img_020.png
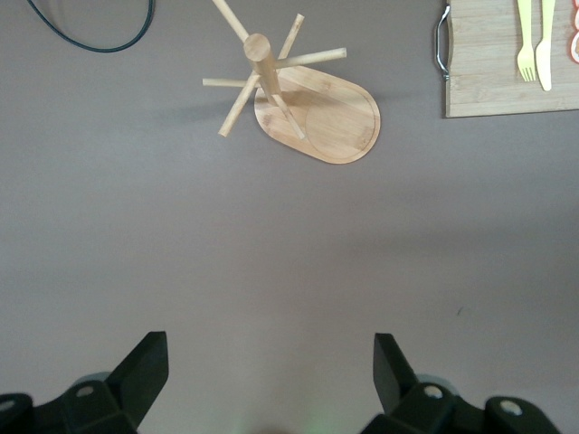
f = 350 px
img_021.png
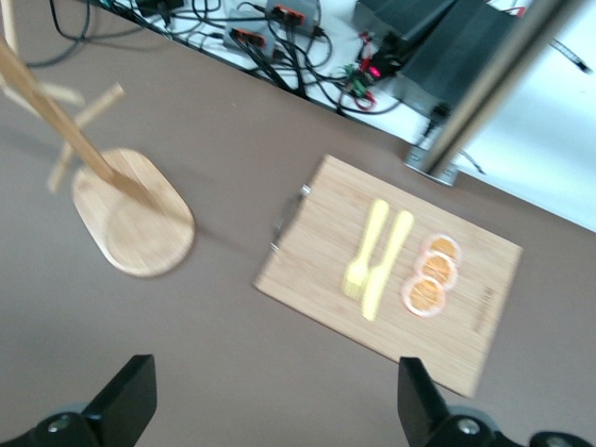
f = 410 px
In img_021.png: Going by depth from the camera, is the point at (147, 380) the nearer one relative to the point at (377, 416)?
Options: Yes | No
Yes
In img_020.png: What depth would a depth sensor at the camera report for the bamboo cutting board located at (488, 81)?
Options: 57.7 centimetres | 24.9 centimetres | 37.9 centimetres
57.7 centimetres
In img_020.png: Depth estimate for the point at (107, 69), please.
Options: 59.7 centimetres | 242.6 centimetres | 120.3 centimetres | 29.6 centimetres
59.7 centimetres
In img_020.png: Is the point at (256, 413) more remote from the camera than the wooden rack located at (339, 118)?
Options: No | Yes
Yes
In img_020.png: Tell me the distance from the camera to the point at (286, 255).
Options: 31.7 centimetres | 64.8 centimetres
64.8 centimetres
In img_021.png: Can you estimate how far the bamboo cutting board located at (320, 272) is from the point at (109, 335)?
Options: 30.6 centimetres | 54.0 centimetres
30.6 centimetres
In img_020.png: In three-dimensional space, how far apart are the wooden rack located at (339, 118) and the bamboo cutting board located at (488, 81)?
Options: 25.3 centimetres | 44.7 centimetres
25.3 centimetres
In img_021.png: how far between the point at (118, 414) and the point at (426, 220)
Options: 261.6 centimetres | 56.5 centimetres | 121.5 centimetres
56.5 centimetres
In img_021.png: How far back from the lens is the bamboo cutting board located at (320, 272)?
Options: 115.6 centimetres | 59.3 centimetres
59.3 centimetres
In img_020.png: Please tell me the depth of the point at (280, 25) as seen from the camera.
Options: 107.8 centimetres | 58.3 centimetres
58.3 centimetres
